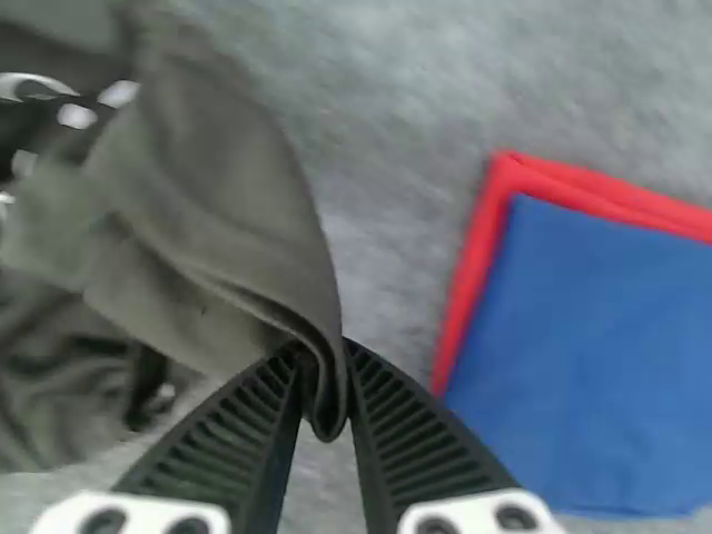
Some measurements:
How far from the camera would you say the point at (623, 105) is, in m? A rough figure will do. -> roughly 0.26 m
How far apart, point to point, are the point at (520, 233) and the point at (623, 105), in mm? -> roughly 93 mm
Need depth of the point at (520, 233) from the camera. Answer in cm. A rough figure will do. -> roughly 23 cm
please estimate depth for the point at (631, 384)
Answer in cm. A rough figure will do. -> roughly 24 cm
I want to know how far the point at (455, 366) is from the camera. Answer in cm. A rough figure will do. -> roughly 24 cm
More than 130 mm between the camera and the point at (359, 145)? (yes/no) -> yes
